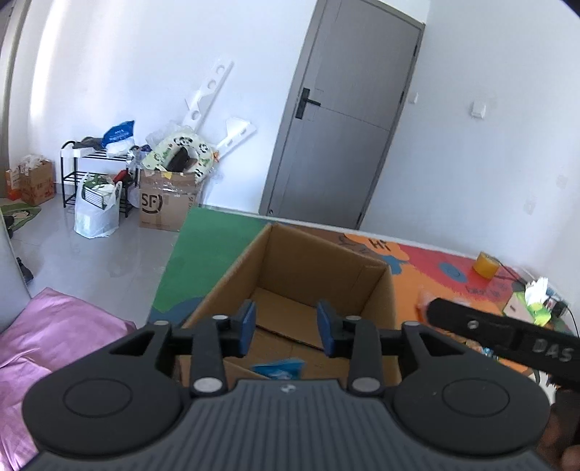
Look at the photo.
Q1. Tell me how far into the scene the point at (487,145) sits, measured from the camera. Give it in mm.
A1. approx. 1021 mm

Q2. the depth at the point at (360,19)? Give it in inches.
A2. approx. 55.5 in

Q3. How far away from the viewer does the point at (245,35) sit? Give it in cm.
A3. approx. 139.9 cm

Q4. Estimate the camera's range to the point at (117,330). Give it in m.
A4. approx. 0.501 m

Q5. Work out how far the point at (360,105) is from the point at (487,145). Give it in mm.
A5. approx. 1023 mm

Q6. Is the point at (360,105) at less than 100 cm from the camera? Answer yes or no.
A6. no

